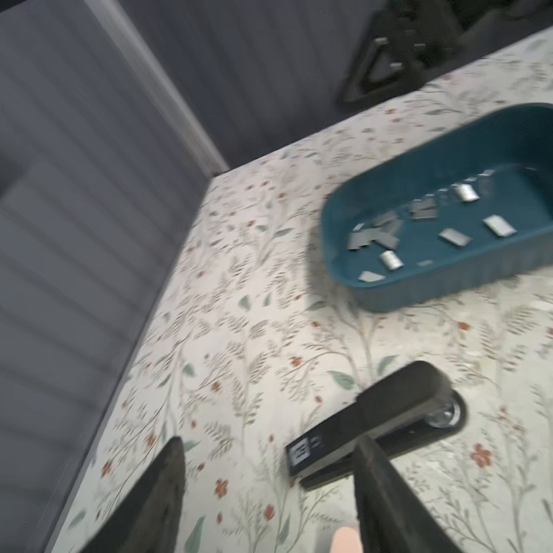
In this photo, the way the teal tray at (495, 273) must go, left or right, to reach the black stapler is left.
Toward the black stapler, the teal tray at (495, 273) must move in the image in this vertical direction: down.
